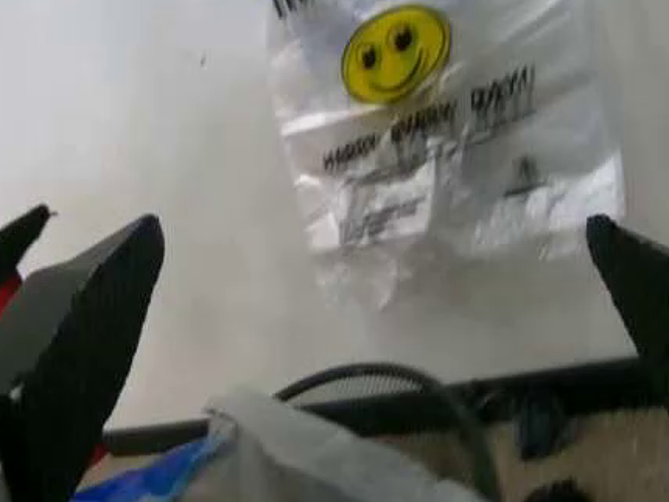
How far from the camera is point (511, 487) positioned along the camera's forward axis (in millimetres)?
574

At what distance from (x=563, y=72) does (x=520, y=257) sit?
0.129 meters

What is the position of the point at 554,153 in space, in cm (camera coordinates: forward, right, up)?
(44.1, 19.1, 6.4)

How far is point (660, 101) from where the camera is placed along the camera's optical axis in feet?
1.471

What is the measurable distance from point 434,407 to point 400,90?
34.0 cm

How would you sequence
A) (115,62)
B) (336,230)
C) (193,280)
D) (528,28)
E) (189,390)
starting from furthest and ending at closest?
1. (189,390)
2. (193,280)
3. (115,62)
4. (336,230)
5. (528,28)

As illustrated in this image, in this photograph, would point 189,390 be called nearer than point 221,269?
No

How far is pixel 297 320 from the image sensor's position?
2.295 ft

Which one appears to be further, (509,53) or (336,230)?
(336,230)

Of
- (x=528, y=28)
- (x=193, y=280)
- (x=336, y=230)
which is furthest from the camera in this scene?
(x=193, y=280)

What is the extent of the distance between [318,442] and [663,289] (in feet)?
0.640

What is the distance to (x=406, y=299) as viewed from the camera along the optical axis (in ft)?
2.042

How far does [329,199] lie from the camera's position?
553mm

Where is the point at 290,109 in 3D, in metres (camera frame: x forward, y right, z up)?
(0.551, -0.049, 0.117)

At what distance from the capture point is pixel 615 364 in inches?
21.98

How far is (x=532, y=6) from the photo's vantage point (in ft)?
1.342

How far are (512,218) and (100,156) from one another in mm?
561

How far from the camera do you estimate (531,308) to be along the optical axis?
570 mm

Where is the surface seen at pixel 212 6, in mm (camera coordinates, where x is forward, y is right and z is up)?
(563, -139, 208)

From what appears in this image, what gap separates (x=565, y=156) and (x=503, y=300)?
0.572 ft

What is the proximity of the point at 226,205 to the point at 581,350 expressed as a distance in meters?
0.445

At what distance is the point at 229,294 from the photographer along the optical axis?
0.728 meters

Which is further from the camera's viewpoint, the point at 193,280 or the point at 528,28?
the point at 193,280
